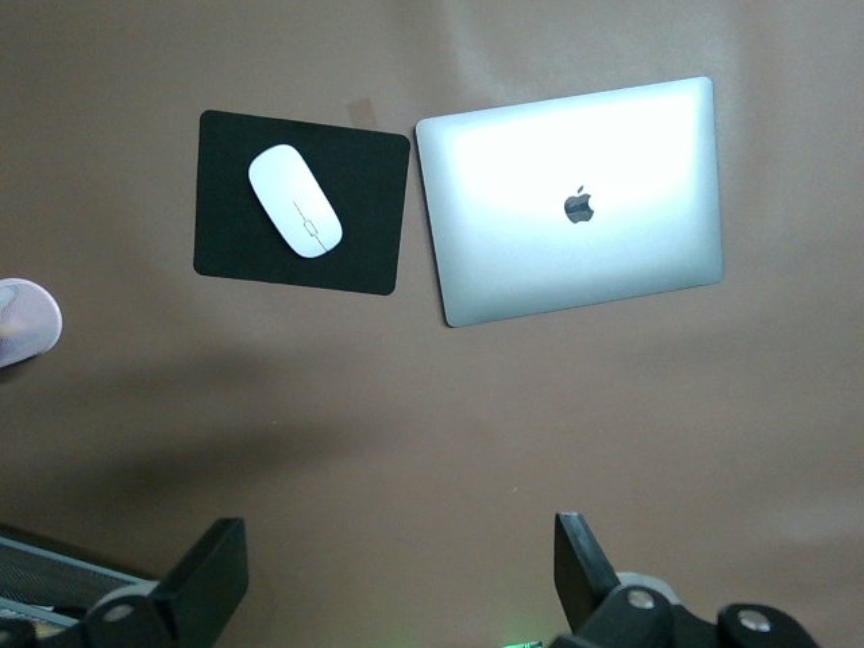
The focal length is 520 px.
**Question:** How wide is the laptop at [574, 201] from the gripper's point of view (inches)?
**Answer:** 8.2 in.

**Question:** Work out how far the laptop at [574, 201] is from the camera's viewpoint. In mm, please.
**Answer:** 535 mm.

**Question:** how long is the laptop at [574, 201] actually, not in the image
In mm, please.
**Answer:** 302 mm.

